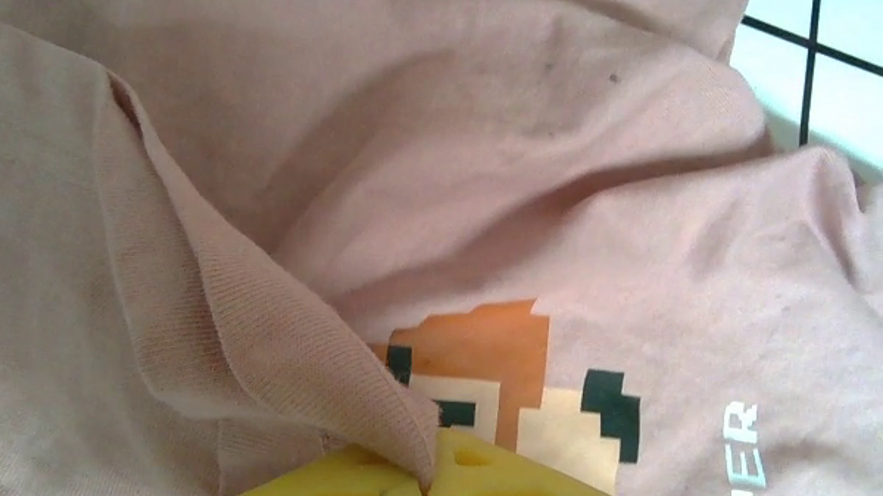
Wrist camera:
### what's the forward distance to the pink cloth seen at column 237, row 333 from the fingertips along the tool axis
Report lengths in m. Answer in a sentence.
Along where the gripper points, the separation between its tips and the pink cloth seen at column 237, row 333 is 0.006 m.

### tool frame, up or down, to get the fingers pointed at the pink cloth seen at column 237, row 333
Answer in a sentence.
To aim directly at the pink cloth seen at column 237, row 333, the end effector must shift, in its own frame, up.

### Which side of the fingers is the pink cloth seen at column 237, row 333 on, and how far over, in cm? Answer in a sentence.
For the fingers to line up with the pink cloth seen at column 237, row 333, the hand should shift 2.8 cm to the left.

